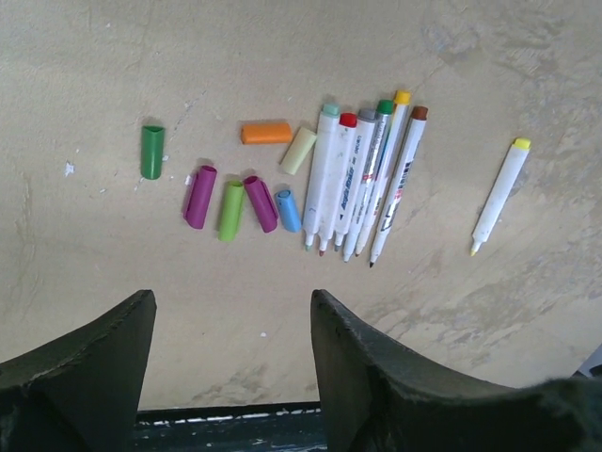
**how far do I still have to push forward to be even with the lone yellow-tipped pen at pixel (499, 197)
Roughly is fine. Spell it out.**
one hundred sixty-six millimetres

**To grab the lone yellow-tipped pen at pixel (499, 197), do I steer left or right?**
right

